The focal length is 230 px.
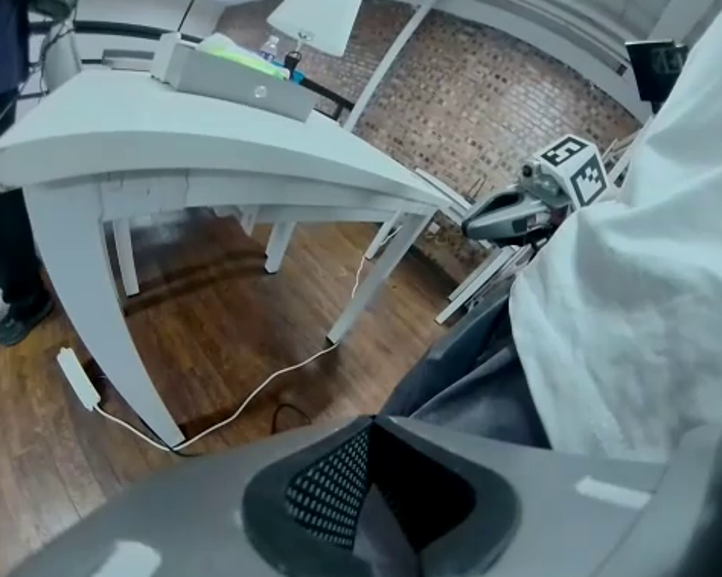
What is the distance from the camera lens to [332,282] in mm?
1369

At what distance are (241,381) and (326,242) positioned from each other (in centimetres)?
115.9

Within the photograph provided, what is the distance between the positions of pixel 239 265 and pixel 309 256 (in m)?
0.460

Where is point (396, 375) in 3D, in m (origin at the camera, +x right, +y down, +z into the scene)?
(0.179, 0.437, 1.098)

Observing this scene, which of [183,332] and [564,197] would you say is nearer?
[564,197]

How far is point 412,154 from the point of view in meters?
2.116

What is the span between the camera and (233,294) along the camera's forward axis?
951 millimetres

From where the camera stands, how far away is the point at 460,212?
53.72 inches

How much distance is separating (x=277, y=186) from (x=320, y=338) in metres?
0.890

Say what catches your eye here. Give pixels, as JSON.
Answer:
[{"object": "container", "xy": [232, 73]}]

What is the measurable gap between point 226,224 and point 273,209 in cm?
116.4

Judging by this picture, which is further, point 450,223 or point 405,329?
point 450,223

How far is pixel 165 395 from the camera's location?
54.6 centimetres

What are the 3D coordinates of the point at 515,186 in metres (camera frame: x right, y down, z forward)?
(0.215, -0.147, 0.274)

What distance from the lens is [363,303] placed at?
934 millimetres

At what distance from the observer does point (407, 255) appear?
2.293 metres

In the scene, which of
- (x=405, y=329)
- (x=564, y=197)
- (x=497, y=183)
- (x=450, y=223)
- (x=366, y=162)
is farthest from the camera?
(x=450, y=223)

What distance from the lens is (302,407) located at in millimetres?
761
